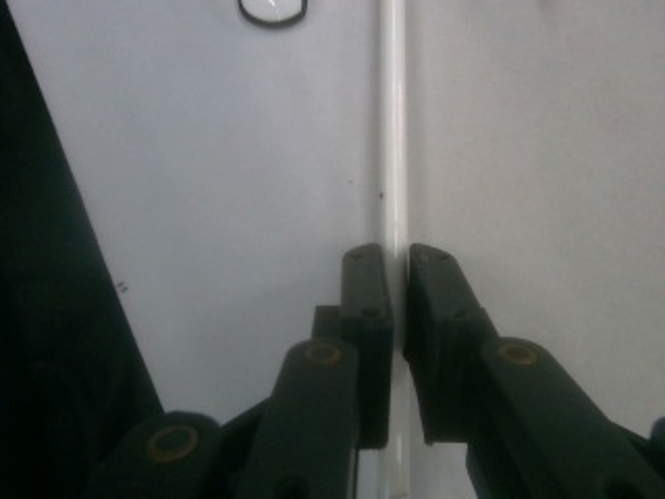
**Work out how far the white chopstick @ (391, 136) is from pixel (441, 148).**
0.5 in

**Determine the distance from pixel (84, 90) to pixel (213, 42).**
1.5 in

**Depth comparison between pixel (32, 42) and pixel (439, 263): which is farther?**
Pixel (32, 42)

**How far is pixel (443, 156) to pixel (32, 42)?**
4.5 in

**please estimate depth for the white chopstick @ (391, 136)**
4.5 in

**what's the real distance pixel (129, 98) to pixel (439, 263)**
3.6 in

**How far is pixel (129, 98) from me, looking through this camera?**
4.8 in

